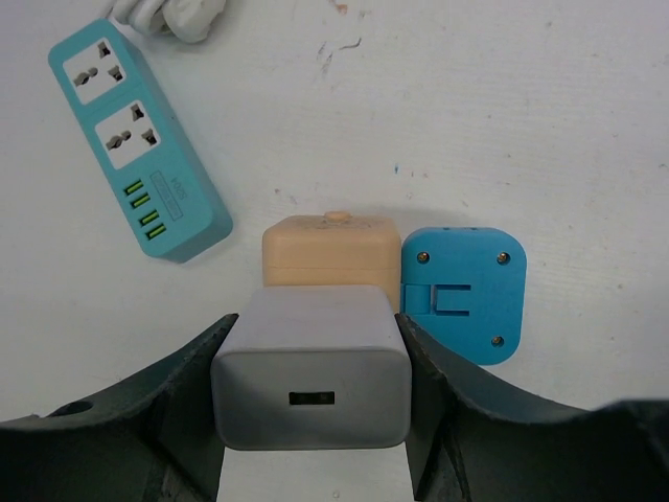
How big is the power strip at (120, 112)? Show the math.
True span ≈ 16.1 cm
Opposite edges: (77, 32), (197, 253)
Apparent span = √((197 - 77)² + (253 - 32)²) = 251 px
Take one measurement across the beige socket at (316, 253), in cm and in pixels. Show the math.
True span ≈ 5.5 cm
Opposite edges: (262, 246), (399, 265)
Apparent span = √((399 - 262)² + (265 - 246)²) = 138 px
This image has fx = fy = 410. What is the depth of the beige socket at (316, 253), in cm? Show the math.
Distance = focal length · true span / apparent span = 410 · 5.5 / 138 = 16.3 cm
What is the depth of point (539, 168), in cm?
24.9
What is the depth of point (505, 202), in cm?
24.9
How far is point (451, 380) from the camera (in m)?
0.09
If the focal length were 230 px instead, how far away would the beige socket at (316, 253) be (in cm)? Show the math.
Distance = focal length · true span / apparent span = 230 · 5.5 / 138 = 9.2 cm
